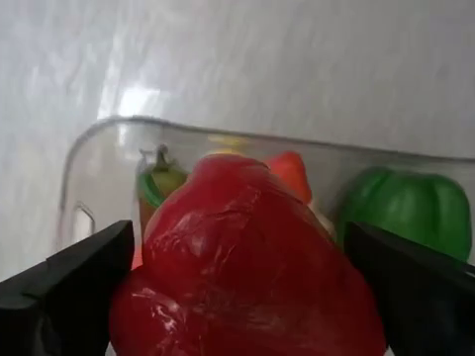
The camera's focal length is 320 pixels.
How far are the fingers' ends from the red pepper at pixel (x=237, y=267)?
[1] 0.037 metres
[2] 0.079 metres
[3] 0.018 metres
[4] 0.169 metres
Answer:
[1]
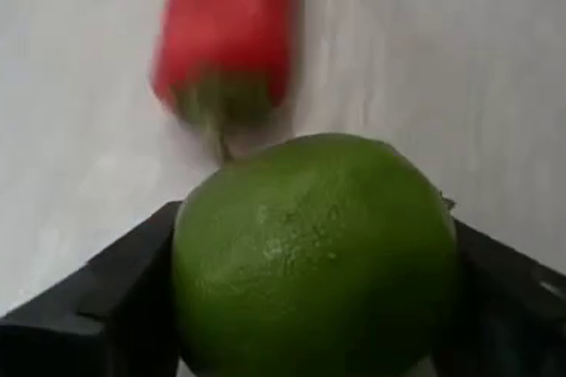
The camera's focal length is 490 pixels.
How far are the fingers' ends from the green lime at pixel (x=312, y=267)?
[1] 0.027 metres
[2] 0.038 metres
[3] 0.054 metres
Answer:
[2]
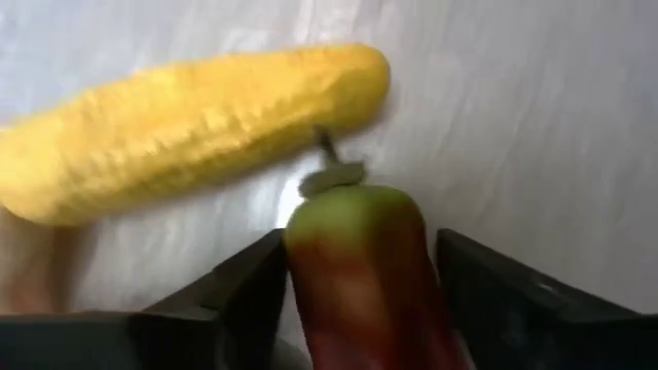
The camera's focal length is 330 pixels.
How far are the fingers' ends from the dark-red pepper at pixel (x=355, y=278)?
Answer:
0.025 metres.
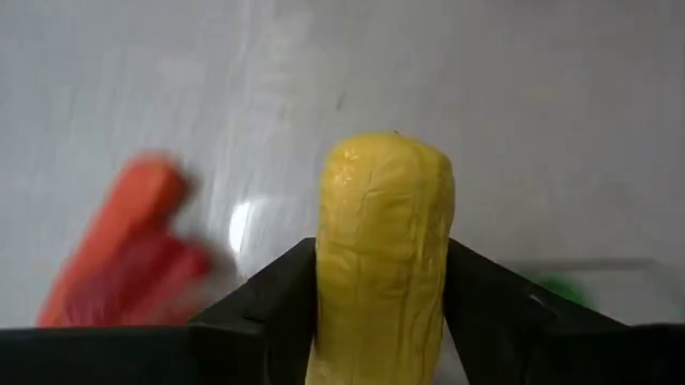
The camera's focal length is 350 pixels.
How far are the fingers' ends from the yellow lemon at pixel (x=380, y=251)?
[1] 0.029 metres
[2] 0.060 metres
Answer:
[1]
